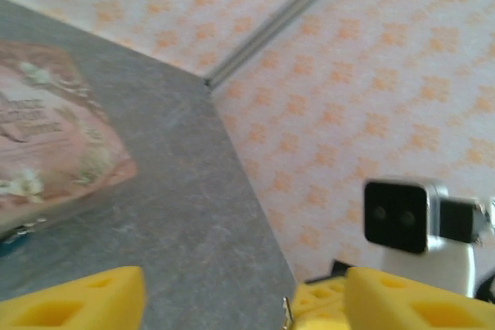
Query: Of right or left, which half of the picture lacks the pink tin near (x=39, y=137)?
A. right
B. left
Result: A
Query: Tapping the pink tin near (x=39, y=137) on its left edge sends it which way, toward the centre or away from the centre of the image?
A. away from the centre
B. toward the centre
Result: B
